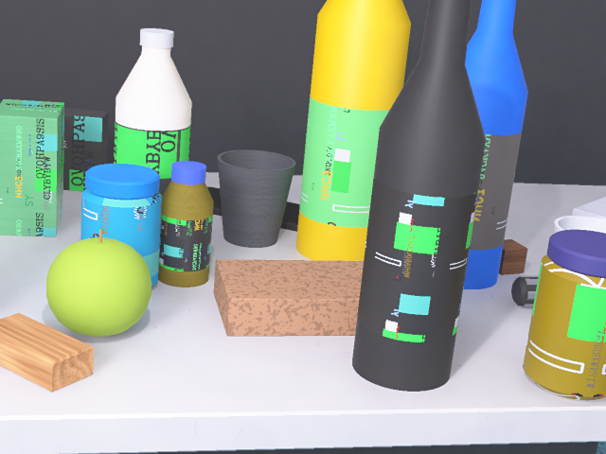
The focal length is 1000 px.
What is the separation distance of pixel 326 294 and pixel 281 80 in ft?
1.873

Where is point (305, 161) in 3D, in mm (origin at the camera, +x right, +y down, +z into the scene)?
(2, -64, 978)

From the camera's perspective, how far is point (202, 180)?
872 mm

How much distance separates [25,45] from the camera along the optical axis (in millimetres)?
1250

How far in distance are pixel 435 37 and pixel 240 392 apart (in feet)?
0.928

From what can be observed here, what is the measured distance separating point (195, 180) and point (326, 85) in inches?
6.30

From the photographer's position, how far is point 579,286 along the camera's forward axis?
2.359ft

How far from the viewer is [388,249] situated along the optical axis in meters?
0.712

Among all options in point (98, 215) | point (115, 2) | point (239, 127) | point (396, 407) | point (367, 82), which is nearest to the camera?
point (396, 407)

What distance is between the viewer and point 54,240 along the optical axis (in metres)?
0.970

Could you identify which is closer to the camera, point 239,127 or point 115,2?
point 115,2

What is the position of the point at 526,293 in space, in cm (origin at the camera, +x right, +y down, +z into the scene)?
(20.1, 6.0, 90.1)

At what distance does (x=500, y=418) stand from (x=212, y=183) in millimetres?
573

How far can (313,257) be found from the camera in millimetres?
982

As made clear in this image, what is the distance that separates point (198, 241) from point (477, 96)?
0.913ft

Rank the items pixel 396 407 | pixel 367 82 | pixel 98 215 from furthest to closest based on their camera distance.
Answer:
pixel 367 82, pixel 98 215, pixel 396 407

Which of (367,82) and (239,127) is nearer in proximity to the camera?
(367,82)

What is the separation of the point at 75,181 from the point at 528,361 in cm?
57.6

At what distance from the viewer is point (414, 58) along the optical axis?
135.2 cm

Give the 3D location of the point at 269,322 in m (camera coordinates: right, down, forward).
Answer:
(-0.027, 0.076, 0.802)

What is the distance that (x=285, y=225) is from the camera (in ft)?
3.486

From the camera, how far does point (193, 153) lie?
4.386 ft
